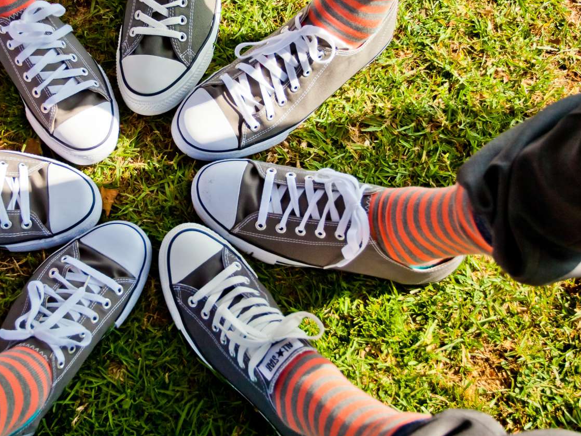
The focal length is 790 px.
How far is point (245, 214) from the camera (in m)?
0.861
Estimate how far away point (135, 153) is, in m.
0.904
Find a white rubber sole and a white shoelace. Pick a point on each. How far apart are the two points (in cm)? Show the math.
White rubber sole: pixel (305, 265), depth ≈ 86.9 cm
White shoelace: pixel (248, 317), depth ≈ 82.0 cm
Offset in the image plane ≈ 8.0 cm
Depth offset = 86.9 - 82.0 = 4.9 cm
Total distance = √(offset in the image plane² + depth offset²) = √(8.0² + 4.9²) = 9.4 cm
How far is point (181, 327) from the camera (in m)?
0.848
